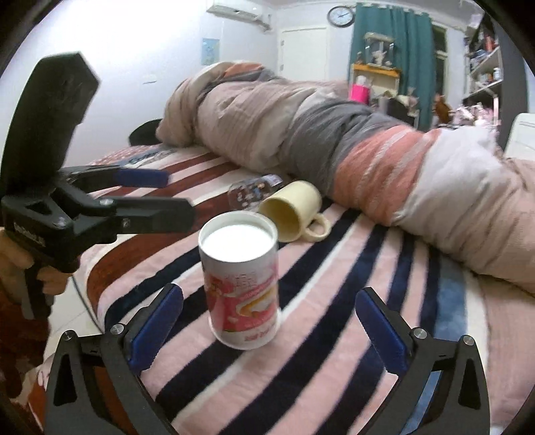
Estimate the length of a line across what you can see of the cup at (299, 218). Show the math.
True size ≈ 10.1 cm
Opposite edges: (280, 189), (314, 241)
Size in the image = sqrt((314 - 280)^2 + (241 - 189)^2) = 62 px
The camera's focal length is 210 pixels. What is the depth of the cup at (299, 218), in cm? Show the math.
Depth = focal length * true size / size in the image = 210 * 10.1 / 62 = 34.2 cm
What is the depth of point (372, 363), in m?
0.165
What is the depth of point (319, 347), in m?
0.188
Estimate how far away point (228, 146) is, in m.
0.461
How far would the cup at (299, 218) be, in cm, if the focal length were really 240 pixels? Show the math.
Depth = focal length * true size / size in the image = 240 * 10.1 / 62 = 39.1 cm
